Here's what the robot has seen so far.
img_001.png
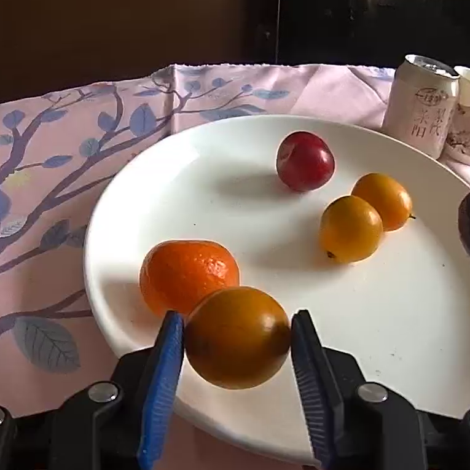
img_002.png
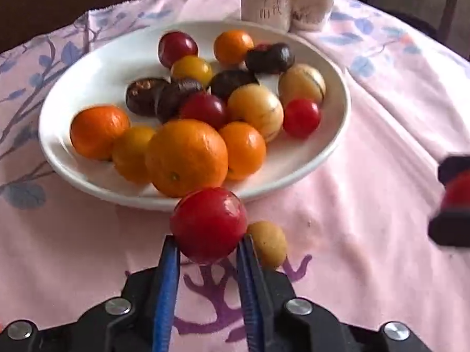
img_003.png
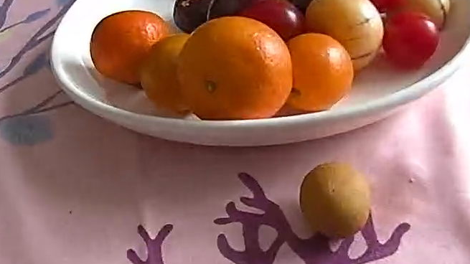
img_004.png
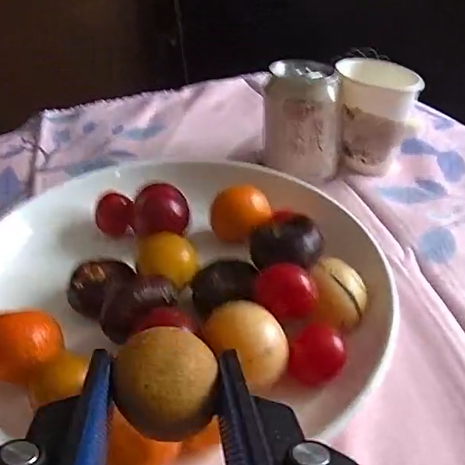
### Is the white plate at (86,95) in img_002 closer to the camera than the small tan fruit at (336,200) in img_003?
No.

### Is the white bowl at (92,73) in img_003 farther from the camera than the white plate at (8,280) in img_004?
No.

